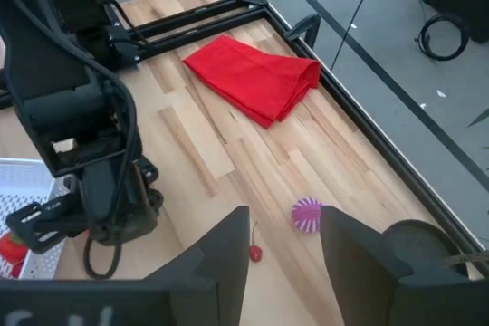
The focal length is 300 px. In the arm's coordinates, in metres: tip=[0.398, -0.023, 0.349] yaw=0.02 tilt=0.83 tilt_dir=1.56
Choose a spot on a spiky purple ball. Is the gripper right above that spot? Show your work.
Spiky purple ball: at (306, 215)
Where the gripper would land: (259, 288)
Offset right in the image ~ 0.069 m
Offset up in the image ~ 0.103 m
Image right, in the arm's axes = (cos(yaw), sin(yaw)) = (cos(0.02), sin(0.02)) = (1.000, 0.020)
Image up, in the arm's axes = (-sin(yaw), cos(yaw)) = (-0.020, 1.000)
Move = offset right * image right + offset up * image up = 0.069 * (1.000, 0.020) + 0.103 * (-0.020, 1.000) = (0.067, 0.104) m
New position = tip + move = (0.398, -0.023) + (0.067, 0.104) = (0.465, 0.081) m
Distance to move = sqrt(0.067**2 + 0.104**2) = 0.124 m
Lined up (within 0.02 m)? 0.124 >= 0.02, so no
